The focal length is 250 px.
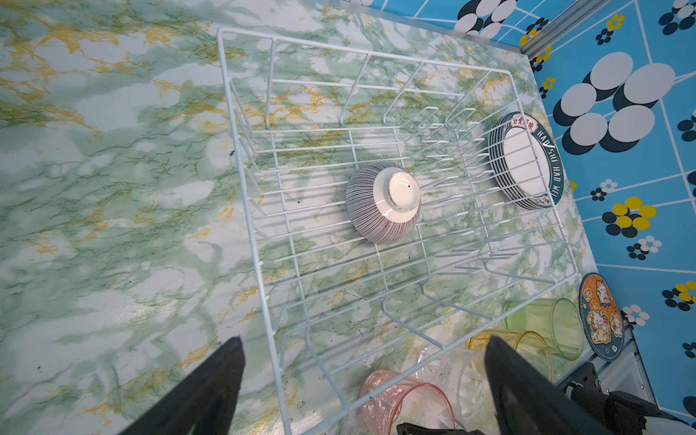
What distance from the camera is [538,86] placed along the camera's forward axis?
2.314ft

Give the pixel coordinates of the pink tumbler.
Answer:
[393,398]

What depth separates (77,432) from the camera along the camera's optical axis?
0.796ft

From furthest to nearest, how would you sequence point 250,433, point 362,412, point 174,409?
1. point 362,412
2. point 250,433
3. point 174,409

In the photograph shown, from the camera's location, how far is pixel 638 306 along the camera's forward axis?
587 millimetres

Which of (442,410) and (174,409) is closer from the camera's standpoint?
(174,409)

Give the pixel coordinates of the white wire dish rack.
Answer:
(236,112)

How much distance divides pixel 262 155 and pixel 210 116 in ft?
0.242

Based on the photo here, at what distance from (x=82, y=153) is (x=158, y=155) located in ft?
0.201

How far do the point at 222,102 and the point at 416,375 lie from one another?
0.440 m

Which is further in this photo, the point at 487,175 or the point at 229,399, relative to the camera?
the point at 487,175

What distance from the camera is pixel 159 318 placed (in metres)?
0.274

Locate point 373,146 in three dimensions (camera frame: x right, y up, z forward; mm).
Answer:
(44, 111, 412)

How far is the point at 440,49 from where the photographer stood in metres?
0.524

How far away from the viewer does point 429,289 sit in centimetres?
40.4

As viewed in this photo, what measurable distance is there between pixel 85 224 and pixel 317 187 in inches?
9.42

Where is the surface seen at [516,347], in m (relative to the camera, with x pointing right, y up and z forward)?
(0.224, -0.161, 0.331)

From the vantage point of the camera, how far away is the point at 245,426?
0.941ft

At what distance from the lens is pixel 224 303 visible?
298 mm

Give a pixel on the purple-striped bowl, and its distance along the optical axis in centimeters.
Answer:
(385, 201), 31.2 centimeters
